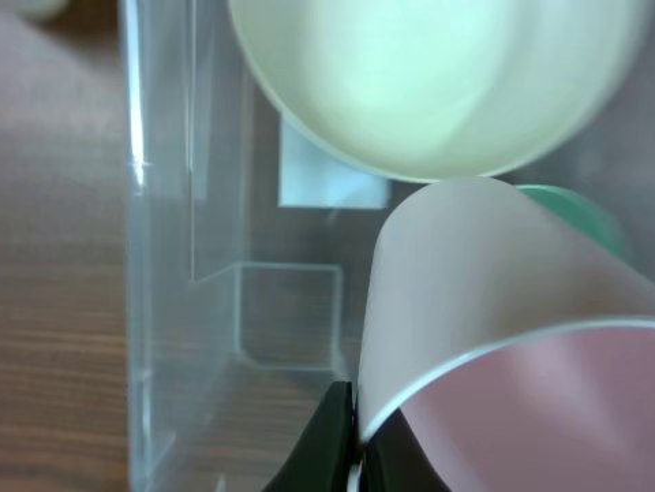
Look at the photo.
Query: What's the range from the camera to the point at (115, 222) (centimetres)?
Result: ~30.4 centimetres
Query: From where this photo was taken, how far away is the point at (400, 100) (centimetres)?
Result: ~26.9 centimetres
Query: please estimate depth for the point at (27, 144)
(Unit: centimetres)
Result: ~29.8 centimetres
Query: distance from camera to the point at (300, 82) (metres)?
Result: ~0.252 metres
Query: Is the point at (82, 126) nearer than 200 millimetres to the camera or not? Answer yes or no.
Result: No
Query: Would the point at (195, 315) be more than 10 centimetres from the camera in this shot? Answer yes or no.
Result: Yes
